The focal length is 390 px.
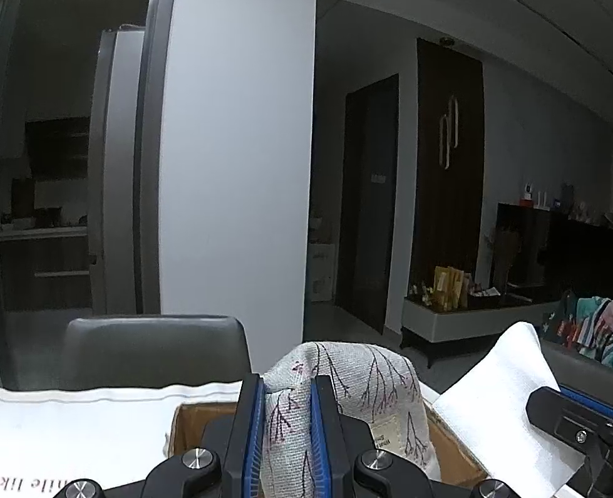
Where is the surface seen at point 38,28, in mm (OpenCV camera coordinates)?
(-1939, -1727, 2006)

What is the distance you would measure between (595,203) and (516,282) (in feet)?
6.003

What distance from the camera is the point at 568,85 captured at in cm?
280.8

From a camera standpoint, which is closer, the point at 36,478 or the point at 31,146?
the point at 36,478

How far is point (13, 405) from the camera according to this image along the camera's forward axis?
0.470m

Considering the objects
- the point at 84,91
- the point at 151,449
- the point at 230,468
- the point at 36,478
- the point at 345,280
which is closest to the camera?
the point at 230,468

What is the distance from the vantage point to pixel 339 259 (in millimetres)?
3781

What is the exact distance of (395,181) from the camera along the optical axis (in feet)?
9.491

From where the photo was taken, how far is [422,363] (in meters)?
2.416

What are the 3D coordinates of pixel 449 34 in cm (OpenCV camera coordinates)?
(101.1, -152.6, 227.3)

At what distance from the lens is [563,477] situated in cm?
12.7

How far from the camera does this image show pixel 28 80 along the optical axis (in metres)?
2.569

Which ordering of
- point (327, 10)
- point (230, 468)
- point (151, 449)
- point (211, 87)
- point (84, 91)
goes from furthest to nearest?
point (84, 91) → point (327, 10) → point (211, 87) → point (151, 449) → point (230, 468)

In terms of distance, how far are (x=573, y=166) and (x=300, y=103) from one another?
3.283m

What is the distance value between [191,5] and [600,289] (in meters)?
4.385

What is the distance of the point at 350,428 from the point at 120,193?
5.032 feet

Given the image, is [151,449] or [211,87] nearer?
[151,449]

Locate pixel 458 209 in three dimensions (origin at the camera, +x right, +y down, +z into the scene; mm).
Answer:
(1139, -312, 2727)

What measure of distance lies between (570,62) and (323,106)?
8.225 ft

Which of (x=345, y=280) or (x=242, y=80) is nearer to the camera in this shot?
(x=242, y=80)

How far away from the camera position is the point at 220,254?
56.53 inches

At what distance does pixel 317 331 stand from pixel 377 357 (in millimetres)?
2982

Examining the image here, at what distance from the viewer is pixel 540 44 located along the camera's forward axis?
8.132 ft
